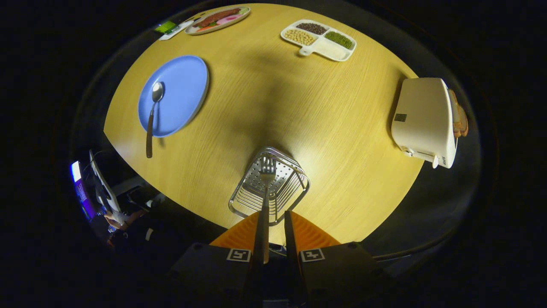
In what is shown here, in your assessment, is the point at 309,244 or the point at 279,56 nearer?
the point at 309,244

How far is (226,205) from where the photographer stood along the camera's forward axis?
277 millimetres

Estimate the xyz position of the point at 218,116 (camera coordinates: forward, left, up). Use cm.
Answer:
(23.1, 10.8, 9.2)

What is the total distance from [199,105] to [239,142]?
11.2cm

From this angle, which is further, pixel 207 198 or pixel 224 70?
pixel 207 198

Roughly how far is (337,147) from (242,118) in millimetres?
184

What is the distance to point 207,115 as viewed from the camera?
0.756 feet

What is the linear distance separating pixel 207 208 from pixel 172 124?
0.755 feet

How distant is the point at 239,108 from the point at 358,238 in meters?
0.518

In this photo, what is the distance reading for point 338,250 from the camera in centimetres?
6.1

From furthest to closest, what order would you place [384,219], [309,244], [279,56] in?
[384,219] → [279,56] → [309,244]

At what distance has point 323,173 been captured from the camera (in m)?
0.260

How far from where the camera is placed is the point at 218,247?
6.5 cm

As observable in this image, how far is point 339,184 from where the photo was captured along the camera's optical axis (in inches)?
10.47

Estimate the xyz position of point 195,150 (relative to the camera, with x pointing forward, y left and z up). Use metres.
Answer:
(0.247, 0.164, 0.021)

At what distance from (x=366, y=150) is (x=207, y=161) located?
0.324 m

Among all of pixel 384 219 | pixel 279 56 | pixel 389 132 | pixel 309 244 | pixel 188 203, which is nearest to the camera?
pixel 309 244

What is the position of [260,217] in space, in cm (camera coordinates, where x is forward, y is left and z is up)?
(12.4, 1.6, -6.3)

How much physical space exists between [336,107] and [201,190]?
1.105ft

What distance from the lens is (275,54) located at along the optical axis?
0.200 m

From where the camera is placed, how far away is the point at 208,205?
0.280 meters

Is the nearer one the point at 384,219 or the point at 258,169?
the point at 258,169

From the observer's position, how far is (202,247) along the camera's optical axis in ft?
0.200
